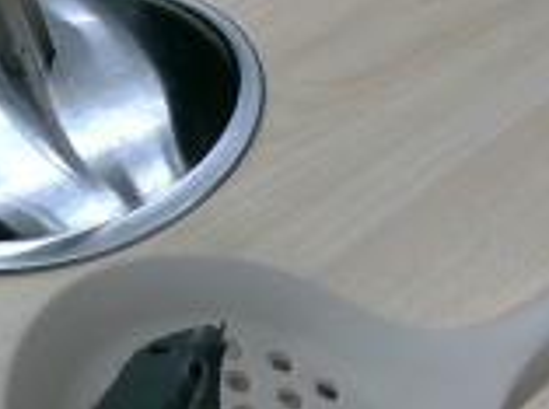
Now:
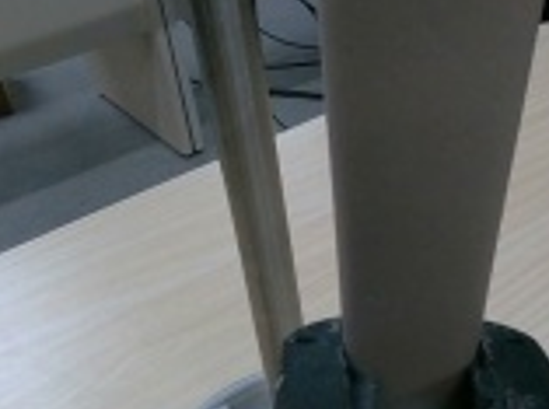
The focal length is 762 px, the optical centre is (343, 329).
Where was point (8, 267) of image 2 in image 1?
out of view
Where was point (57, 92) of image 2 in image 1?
out of view
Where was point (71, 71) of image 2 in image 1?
out of view
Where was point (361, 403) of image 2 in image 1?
on the gripper
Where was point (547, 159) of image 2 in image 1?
out of view
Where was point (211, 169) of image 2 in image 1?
out of view
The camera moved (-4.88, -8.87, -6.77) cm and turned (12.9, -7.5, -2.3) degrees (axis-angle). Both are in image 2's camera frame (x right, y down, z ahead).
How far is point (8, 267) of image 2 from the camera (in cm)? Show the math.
Match in image 1: out of view, so can't triangulate
Estimated depth: about 49.6 cm
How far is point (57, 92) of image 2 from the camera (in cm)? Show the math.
Match in image 1: out of view, so can't triangulate
Estimated depth: about 214.0 cm
